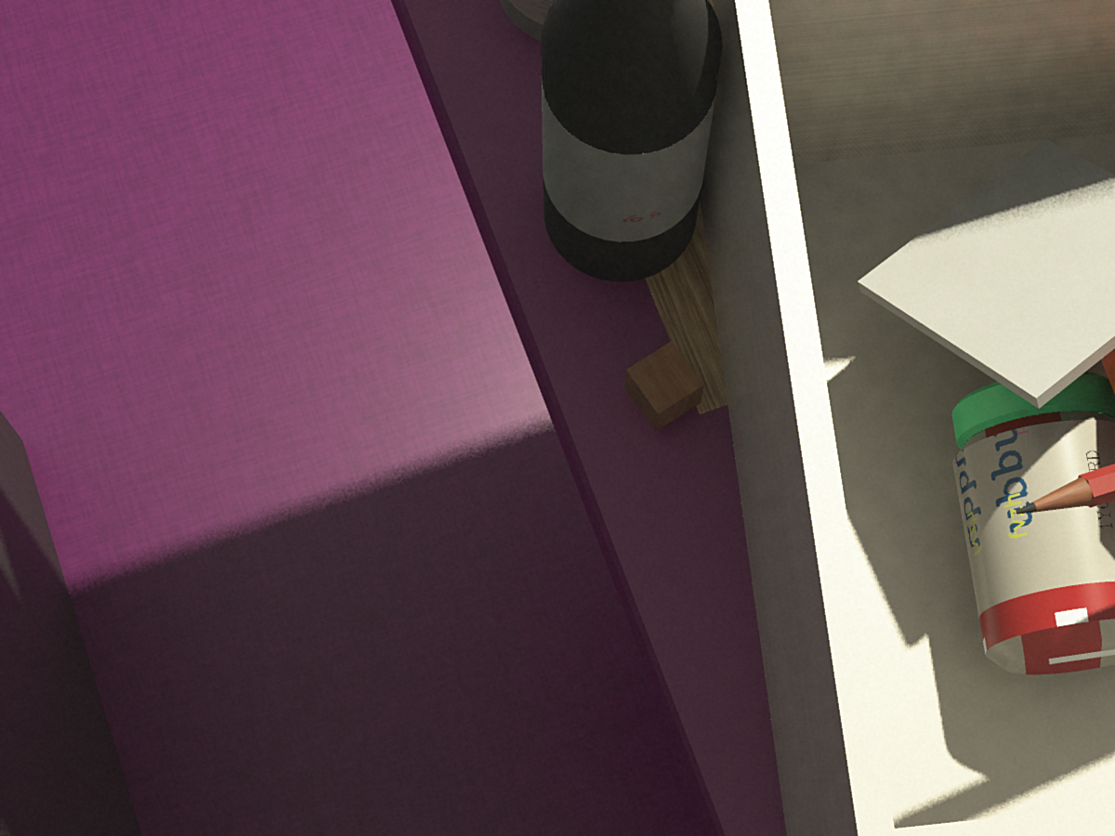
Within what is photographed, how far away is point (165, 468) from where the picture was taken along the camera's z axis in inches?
63.34

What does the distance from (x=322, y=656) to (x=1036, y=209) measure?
0.883 meters

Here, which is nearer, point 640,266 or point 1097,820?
point 1097,820

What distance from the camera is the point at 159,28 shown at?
67.78 inches

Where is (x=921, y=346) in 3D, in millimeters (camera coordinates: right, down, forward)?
(139, -27, 839)

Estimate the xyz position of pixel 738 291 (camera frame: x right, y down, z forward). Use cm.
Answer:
(6.3, -4.4, 76.6)

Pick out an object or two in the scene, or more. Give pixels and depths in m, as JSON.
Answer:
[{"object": "tile", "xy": [1016, 274], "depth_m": 0.768}]

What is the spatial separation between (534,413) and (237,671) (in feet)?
0.935

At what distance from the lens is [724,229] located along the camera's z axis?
31.08 inches

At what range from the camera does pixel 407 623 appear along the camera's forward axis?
1.573 metres

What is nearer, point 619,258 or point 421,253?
point 619,258

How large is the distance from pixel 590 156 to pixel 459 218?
3.043 feet

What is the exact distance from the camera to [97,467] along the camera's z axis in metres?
1.609

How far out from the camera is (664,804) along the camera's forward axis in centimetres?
153.2

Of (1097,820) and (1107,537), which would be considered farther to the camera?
(1107,537)

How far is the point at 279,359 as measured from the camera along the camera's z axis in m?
1.636

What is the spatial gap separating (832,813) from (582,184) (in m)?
0.242

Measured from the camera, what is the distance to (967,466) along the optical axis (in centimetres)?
77.9
